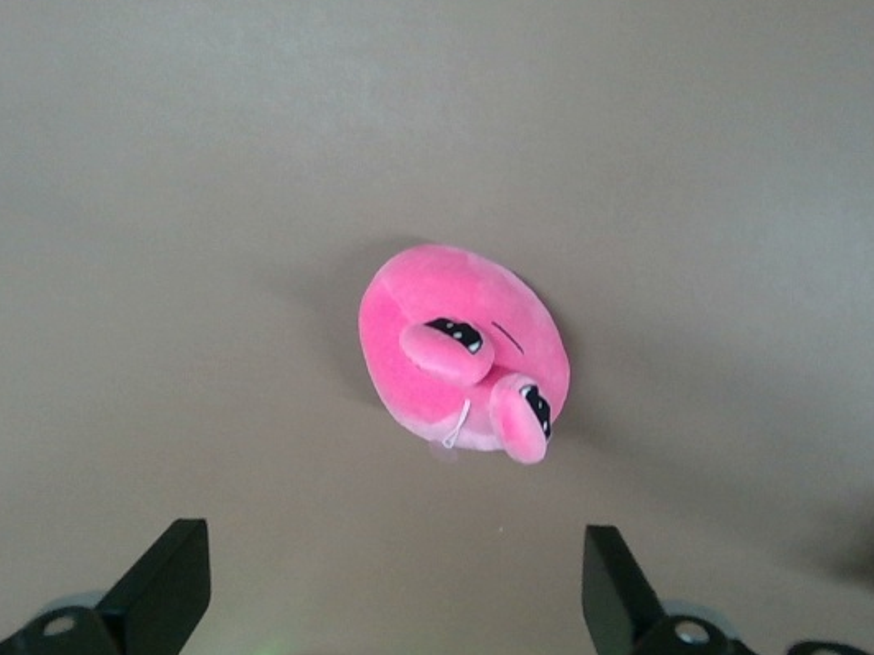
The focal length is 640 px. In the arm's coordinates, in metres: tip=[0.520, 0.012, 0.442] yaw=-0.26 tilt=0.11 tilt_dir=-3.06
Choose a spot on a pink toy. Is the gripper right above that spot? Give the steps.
Pink toy: at (462, 348)
Spot straight below the gripper: (460, 374)
Gap right in the picture ≈ 0.001 m
Gap up in the picture ≈ 0.015 m
Picture right, in the arm's axes = (cos(yaw), sin(yaw)) = (cos(-0.26), sin(-0.26)) = (0.966, -0.257)
Picture up, in the arm's axes = (-sin(yaw), cos(yaw)) = (0.257, 0.966)
Move = gap right * picture right + gap up * picture up = 0.001 * (0.966, -0.257) + 0.015 * (0.257, 0.966) = (0.005, 0.014) m
New position = tip + move = (0.520, 0.012) + (0.005, 0.014) = (0.525, 0.026) m
Distance to move = sqrt(0.005^2 + 0.014^2) = 0.015 m
Lined up (within 0.02 m)? 0.015 < 0.02, so yes
